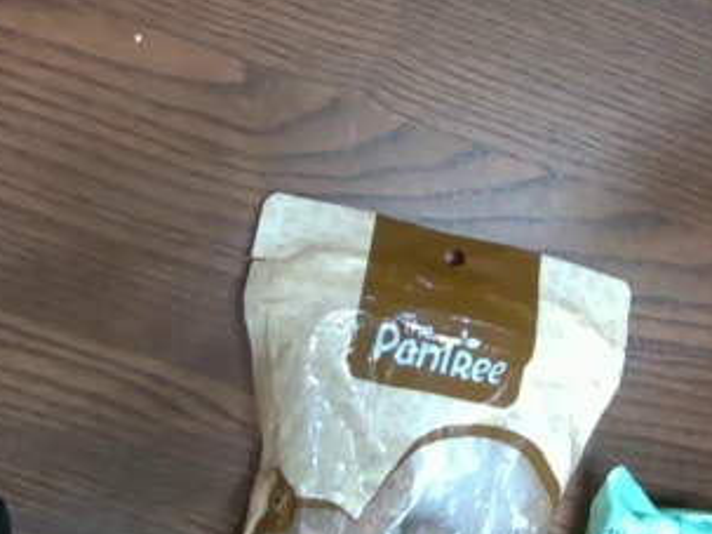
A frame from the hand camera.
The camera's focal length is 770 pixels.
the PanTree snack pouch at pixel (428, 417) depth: 28.4 cm
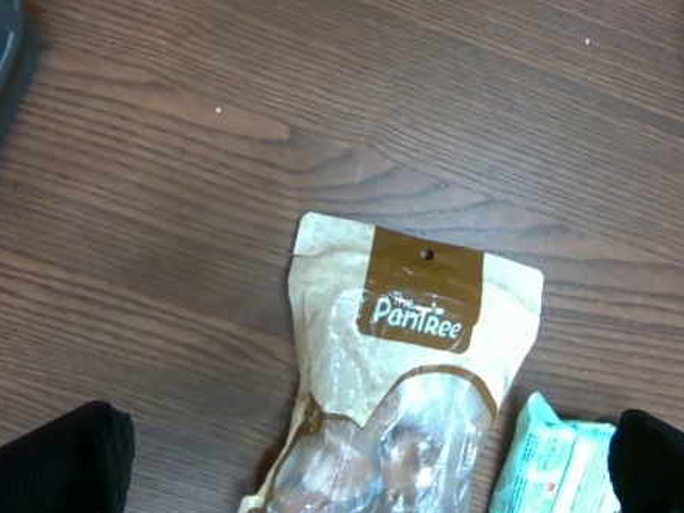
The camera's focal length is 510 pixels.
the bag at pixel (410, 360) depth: 28.2 cm
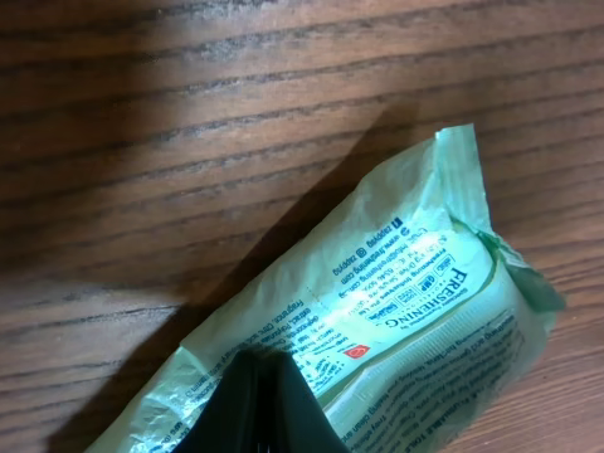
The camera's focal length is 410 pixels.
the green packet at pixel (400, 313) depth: 9.2 cm
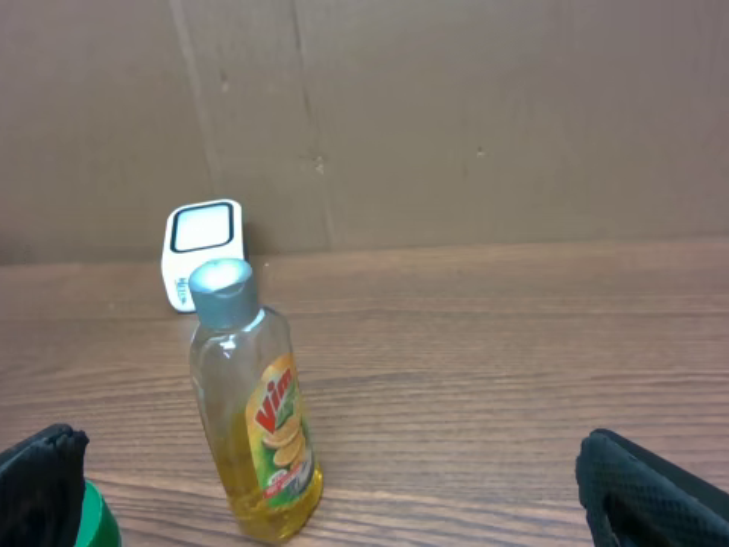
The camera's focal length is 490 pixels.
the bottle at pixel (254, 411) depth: 24.4 cm
